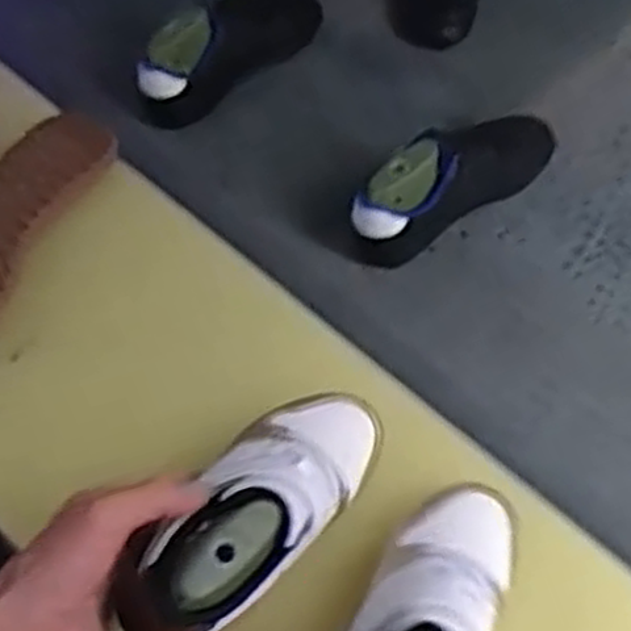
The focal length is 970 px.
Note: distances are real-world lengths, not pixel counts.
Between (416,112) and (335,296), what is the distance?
22.9 centimetres

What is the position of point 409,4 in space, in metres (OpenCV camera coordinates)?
(0.101, -0.320, 1.039)

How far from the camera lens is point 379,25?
3.440ft

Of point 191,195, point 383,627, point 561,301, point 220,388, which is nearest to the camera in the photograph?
point 383,627

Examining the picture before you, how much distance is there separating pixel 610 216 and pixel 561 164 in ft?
0.249

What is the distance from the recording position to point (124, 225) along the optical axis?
31.35 inches

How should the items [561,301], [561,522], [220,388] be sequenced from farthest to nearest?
1. [561,301]
2. [220,388]
3. [561,522]

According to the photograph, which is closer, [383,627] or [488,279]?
[383,627]

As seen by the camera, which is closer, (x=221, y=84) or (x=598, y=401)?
(x=598, y=401)

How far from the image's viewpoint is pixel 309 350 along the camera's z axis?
2.360ft

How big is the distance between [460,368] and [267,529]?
0.994 feet

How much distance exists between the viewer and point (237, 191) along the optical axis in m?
0.899

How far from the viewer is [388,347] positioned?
2.629ft

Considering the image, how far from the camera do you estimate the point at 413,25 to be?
3.420 ft

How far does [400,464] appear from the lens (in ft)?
2.158

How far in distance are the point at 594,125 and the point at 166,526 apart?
0.607 meters

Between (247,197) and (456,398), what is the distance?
269 mm

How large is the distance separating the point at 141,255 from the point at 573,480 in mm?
378

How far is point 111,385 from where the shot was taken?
0.730 meters

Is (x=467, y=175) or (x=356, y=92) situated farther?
(x=356, y=92)

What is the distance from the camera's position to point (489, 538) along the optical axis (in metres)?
0.599

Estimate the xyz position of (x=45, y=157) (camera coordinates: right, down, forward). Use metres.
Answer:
(-0.212, -0.124, 0.828)

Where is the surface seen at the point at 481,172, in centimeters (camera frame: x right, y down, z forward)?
(14.9, -12.6, 86.6)
